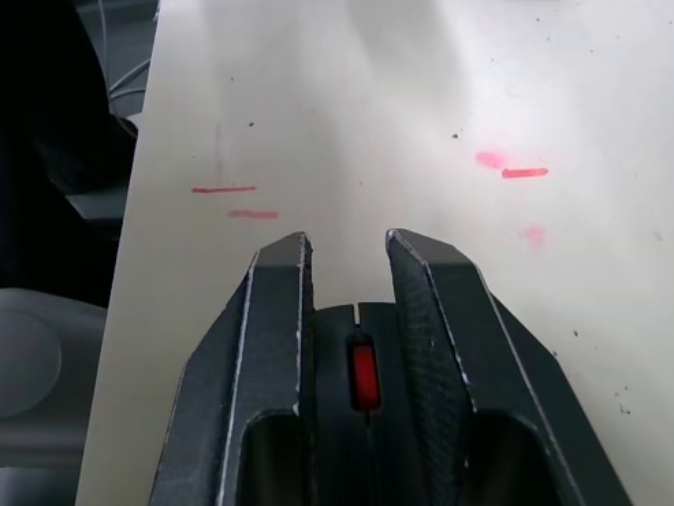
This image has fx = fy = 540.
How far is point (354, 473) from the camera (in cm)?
8.4
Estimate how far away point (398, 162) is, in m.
0.170
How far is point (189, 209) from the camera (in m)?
0.170
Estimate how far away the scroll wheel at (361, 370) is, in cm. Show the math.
Physical span ≈ 1.2 cm
Edges: (358, 340), (367, 412)
Apparent span = √((367 - 358)² + (412 - 340)²) = 73 px
Distance = focal length × physical span / apparent span = 540 × 1.2 / 73 = 8.9 cm
